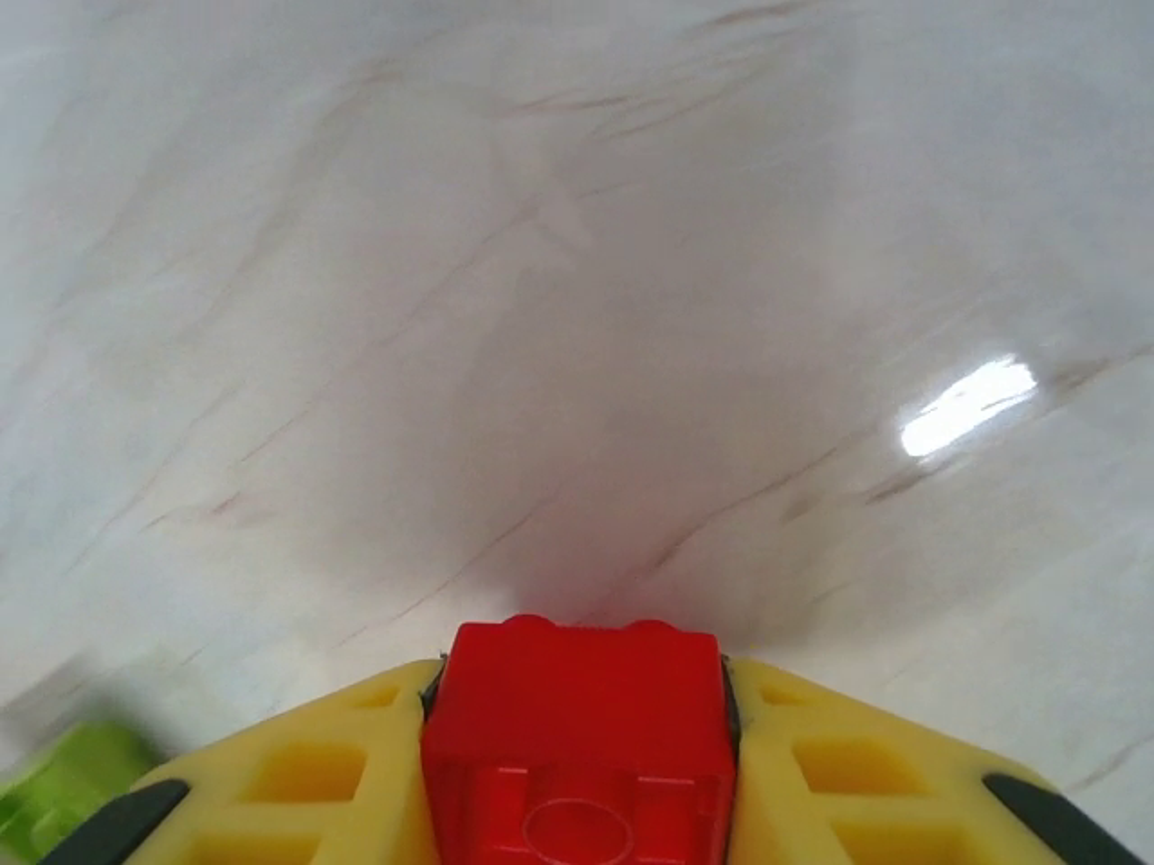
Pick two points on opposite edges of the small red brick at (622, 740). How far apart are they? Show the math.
True size ≈ 3.1 cm
Edge pixels: (422, 740), (731, 740)
Size in the image = 731 - 422 = 309 px
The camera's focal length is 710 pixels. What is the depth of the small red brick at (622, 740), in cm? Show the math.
Depth = focal length · true size / size in the image = 710 · 3.1 / 309 = 7.1 cm
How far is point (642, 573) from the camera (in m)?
0.099
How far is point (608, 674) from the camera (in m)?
0.080
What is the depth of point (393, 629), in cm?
11.1
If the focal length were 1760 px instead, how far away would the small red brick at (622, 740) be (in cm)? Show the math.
Depth = focal length · true size / size in the image = 1760 · 3.1 / 309 = 17.7 cm
